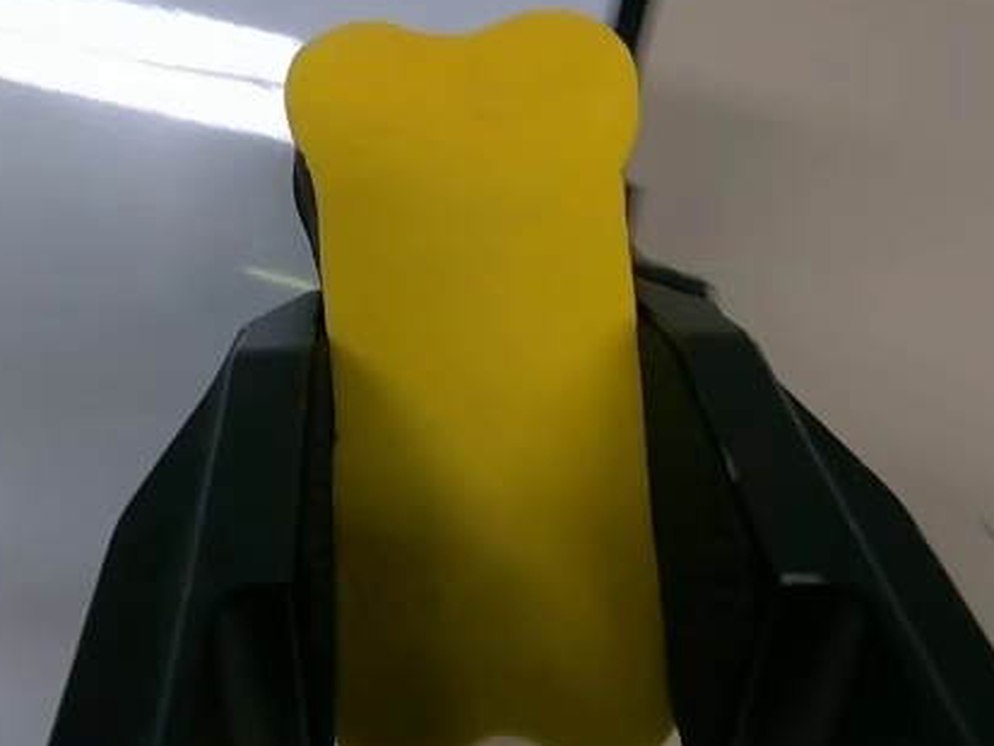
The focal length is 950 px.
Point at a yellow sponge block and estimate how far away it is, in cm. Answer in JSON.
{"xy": [465, 152], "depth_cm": 9.0}
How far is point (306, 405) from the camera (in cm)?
7.3
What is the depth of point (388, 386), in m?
0.085
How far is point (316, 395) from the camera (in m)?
0.077
